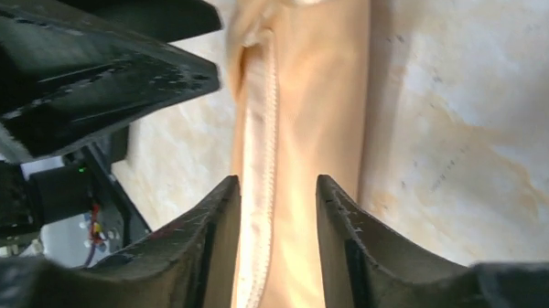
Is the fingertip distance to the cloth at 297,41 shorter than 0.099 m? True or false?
True
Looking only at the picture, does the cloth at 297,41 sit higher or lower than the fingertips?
Higher
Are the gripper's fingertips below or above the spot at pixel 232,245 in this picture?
Above
